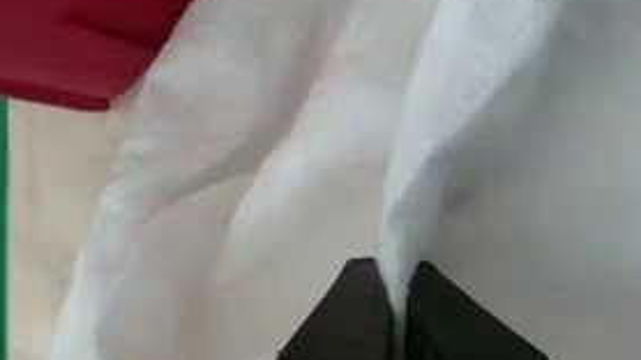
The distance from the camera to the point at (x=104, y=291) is 24 cm.
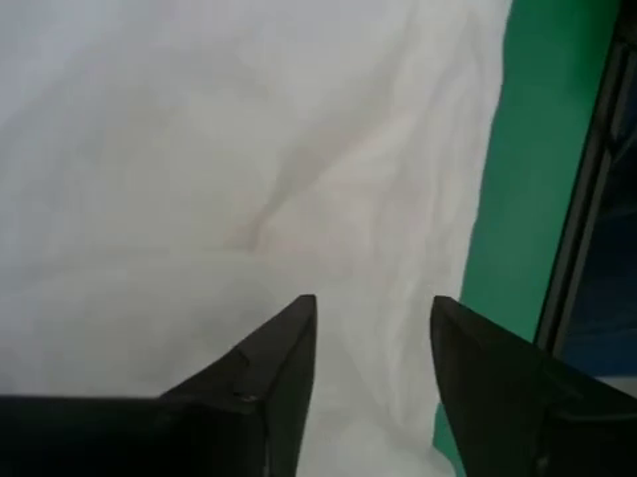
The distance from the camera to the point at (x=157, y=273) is 16 cm.
